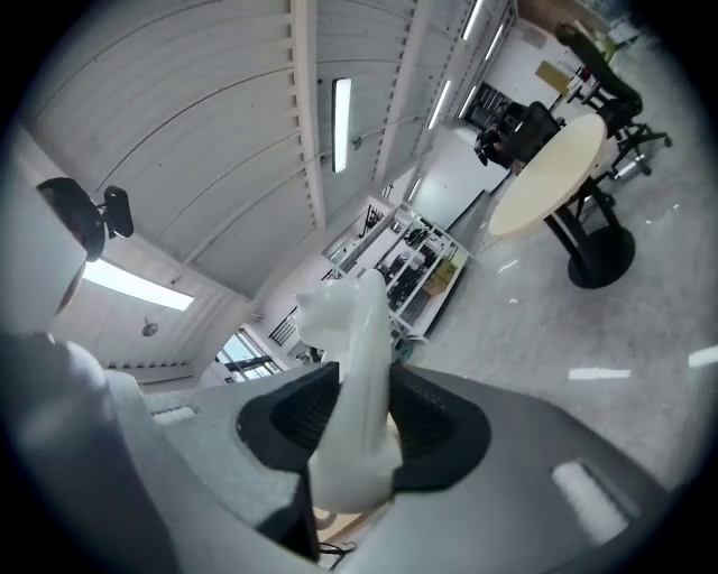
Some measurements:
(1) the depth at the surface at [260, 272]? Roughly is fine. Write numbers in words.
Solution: Two hundred thirty centimetres
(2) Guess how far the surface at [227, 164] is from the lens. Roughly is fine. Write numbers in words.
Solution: Ninety-seven centimetres
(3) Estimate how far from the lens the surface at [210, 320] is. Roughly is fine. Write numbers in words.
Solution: One hundred ninety centimetres
